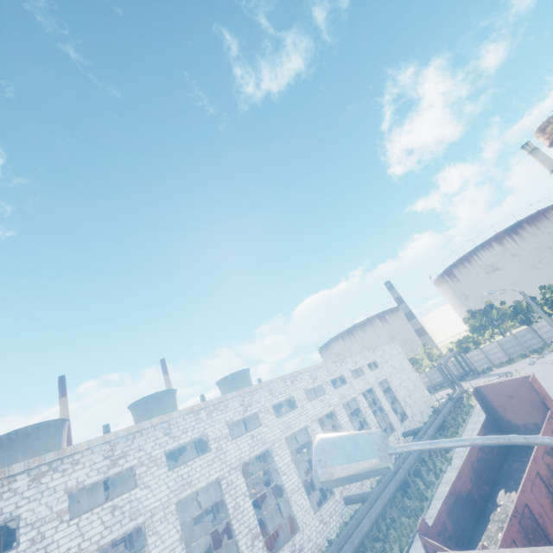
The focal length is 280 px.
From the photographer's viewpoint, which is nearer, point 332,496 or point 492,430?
point 492,430

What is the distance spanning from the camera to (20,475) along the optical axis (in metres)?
12.0

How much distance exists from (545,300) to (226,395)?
59.4 metres

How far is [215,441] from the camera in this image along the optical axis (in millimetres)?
18062

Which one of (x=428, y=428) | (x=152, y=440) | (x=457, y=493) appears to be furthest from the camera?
(x=428, y=428)

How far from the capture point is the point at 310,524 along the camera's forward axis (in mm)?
18797

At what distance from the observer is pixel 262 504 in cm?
3072

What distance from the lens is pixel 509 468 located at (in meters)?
11.4

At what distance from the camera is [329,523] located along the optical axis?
19.7 meters

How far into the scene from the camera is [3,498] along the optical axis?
11.3 metres

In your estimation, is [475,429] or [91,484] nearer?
[91,484]

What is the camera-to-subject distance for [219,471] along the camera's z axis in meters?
17.1

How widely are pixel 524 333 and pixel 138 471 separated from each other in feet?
200

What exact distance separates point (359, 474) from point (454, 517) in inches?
477

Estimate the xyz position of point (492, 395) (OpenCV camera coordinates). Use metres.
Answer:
(9.80, 5.38, 12.52)

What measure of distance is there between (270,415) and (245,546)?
771 centimetres

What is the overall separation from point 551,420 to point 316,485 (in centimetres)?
2177

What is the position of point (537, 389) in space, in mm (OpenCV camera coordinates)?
(9819, 4250, 10422)

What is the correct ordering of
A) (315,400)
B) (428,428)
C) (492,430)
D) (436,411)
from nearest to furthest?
(492,430)
(315,400)
(428,428)
(436,411)

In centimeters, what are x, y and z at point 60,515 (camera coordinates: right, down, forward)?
(-942, 1040, 1203)

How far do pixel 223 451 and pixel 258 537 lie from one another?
4983 millimetres

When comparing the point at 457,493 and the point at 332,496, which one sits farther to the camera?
the point at 332,496

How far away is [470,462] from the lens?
1162cm
